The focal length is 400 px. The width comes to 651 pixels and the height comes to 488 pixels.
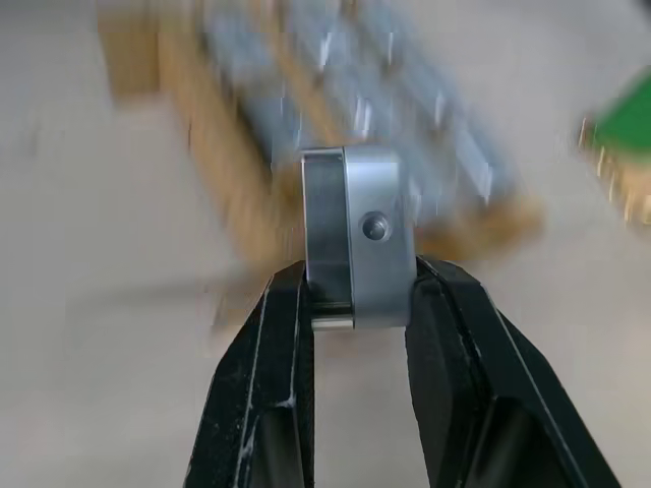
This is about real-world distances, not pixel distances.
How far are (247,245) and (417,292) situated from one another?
0.307 ft

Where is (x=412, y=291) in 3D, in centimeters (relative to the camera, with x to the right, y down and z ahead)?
(2.0, 1.0, 8.4)

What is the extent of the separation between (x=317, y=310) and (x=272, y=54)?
0.152m

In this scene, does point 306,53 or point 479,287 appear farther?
point 306,53

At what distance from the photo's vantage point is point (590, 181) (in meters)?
0.281

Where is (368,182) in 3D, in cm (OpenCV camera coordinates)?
(1.1, -1.3, 8.7)

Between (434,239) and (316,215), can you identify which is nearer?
(316,215)

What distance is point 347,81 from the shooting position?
194mm

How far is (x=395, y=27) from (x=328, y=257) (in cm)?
18.9

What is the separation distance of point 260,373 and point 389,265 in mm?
36

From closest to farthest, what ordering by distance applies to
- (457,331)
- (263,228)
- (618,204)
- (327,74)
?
(457,331) → (263,228) → (327,74) → (618,204)

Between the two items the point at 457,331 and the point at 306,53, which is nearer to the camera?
the point at 457,331

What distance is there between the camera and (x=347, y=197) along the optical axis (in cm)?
8.7

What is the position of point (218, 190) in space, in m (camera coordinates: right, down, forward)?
(-0.043, -0.022, 0.172)

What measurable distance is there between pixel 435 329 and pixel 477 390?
12 millimetres

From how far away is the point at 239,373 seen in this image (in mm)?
62

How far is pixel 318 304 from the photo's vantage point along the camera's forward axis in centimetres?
8.5

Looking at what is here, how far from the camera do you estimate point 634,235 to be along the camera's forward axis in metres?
0.271

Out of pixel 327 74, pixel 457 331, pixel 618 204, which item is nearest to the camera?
pixel 457 331

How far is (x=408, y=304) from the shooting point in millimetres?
85

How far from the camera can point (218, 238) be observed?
19.0 cm

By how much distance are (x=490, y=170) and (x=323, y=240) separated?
0.138 meters

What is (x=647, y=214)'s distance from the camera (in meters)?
0.270
